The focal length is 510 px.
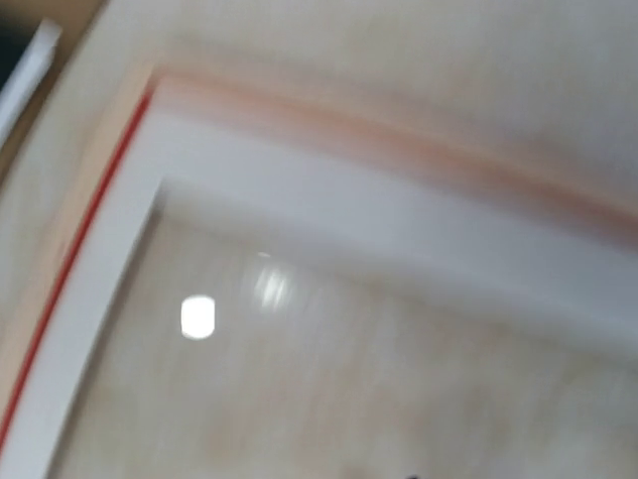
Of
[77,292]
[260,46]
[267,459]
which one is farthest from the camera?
[260,46]

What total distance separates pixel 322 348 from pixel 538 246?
0.108 metres

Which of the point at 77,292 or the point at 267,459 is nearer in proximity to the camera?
the point at 267,459

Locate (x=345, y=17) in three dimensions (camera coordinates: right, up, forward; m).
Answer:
(0.014, 0.117, 0.259)

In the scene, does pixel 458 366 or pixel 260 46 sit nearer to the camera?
pixel 458 366

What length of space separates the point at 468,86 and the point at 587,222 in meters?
0.087

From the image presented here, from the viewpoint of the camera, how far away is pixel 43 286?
0.236 metres

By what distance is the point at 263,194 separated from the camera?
0.238m

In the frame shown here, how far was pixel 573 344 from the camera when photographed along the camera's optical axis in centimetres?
21.2

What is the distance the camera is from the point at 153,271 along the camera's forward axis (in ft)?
0.765

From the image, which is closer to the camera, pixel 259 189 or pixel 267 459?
pixel 267 459

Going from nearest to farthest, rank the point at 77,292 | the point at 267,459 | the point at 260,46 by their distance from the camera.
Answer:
the point at 267,459, the point at 77,292, the point at 260,46

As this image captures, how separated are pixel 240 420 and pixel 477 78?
0.649 ft

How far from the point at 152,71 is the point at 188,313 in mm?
131

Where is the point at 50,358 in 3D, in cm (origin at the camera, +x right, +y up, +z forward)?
(-12.9, -5.7, 22.7)

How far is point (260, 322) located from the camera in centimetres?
22.5

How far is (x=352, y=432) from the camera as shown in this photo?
211mm

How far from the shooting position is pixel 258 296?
227 millimetres

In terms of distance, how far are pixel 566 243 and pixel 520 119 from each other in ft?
0.211

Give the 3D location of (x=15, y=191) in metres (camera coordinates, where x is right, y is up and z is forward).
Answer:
(-0.162, 0.026, 0.249)

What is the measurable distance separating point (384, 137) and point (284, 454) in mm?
151

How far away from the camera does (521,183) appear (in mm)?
231

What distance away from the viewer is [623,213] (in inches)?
8.80
